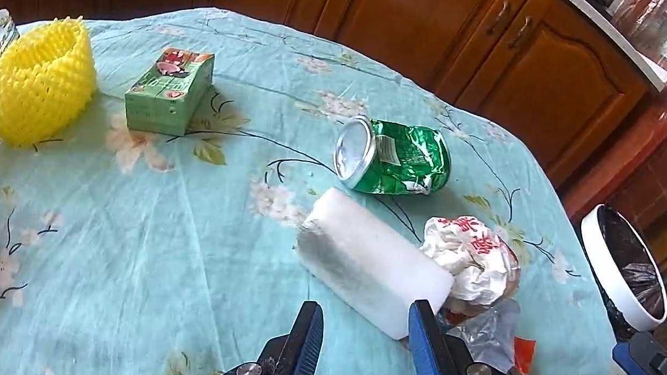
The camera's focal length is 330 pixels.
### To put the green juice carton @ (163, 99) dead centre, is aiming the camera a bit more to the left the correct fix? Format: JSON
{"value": "yes"}

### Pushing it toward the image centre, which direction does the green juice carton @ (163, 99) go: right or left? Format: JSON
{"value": "right"}

